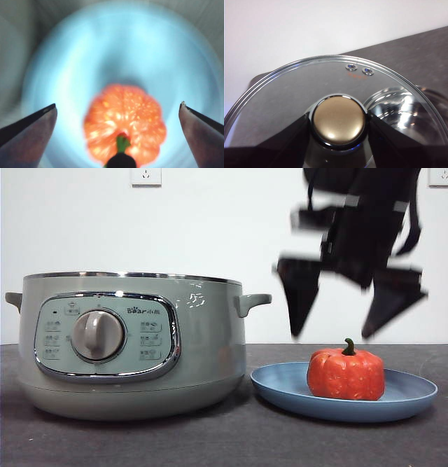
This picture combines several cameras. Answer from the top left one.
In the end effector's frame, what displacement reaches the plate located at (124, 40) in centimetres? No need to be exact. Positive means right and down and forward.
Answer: (1, -4, 9)
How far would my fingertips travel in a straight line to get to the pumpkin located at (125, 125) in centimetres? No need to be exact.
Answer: 2
